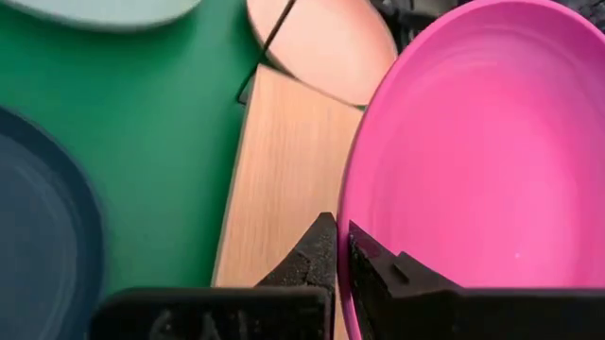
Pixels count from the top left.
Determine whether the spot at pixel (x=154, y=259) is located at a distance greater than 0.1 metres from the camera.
yes

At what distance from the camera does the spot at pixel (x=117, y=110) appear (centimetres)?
21 centimetres

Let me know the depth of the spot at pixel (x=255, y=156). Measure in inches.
8 inches

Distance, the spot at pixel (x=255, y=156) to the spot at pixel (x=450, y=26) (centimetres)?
13 centimetres

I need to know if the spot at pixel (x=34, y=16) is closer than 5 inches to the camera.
no

